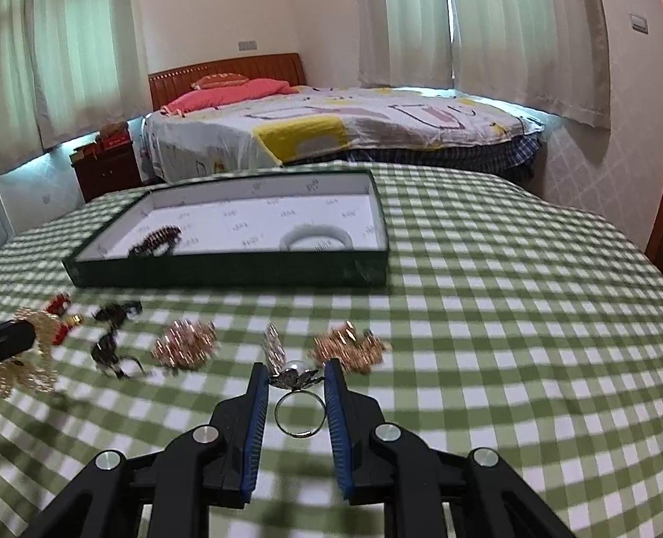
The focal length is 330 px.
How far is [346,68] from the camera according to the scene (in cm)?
217.8

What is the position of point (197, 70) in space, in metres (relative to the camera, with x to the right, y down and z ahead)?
(-1.002, -1.609, 2.073)

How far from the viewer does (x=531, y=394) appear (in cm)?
16.1

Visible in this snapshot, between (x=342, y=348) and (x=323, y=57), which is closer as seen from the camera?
(x=342, y=348)

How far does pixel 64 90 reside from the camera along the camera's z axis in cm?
144.7

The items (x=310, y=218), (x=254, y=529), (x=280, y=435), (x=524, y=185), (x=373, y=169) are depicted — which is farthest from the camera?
(x=524, y=185)

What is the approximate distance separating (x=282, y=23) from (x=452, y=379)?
3.17 m

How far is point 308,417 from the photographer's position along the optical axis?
0.531 feet

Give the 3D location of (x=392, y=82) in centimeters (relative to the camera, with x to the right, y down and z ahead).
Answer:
(41.4, -118.3, 180.1)

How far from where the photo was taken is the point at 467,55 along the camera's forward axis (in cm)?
134.5

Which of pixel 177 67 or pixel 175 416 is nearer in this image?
pixel 175 416

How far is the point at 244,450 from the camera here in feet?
0.23

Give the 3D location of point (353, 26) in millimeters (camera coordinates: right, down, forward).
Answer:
(222, -1800, 1909)

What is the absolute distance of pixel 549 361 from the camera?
0.18 m

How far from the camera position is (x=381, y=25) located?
1.64 m

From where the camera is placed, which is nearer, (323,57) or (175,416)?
(175,416)

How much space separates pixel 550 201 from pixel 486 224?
4.688 feet

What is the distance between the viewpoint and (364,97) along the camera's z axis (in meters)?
1.30

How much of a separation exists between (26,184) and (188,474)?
9.213 feet

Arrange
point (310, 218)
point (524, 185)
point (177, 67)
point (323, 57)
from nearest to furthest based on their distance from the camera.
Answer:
1. point (310, 218)
2. point (524, 185)
3. point (177, 67)
4. point (323, 57)

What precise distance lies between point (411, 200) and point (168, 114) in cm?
208.4

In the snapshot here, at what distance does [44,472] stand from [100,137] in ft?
7.72

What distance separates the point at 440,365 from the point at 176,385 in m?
0.17
